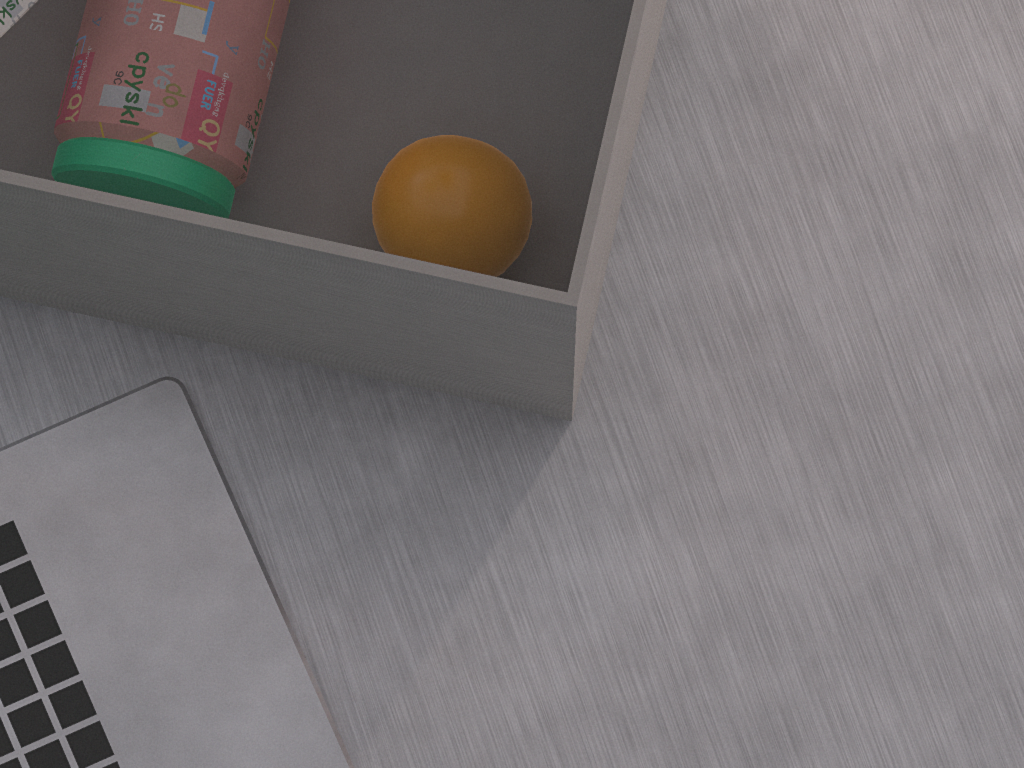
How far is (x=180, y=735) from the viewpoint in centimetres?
173.4

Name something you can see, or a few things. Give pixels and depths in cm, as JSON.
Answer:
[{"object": "jar", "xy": [167, 98], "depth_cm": 171.4}]

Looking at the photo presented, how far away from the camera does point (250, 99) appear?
1.739 m

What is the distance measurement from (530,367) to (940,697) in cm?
23.4

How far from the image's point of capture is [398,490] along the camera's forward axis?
69.58 inches

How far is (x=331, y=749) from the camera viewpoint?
173.2 cm

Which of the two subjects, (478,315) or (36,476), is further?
(36,476)

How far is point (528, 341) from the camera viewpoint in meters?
1.637

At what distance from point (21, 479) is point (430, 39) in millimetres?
266

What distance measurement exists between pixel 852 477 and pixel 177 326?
30.0cm

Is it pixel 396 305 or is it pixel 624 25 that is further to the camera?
pixel 624 25

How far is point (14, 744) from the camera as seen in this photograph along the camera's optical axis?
1.733 m

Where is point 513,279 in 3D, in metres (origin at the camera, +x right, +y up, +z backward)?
(0.001, 0.046, -1.784)

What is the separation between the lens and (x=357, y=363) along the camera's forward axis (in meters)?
1.755

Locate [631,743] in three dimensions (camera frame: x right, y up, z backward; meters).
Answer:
(0.051, -0.154, -1.744)

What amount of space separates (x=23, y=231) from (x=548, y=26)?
0.284 metres

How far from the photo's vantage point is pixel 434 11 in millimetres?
1809
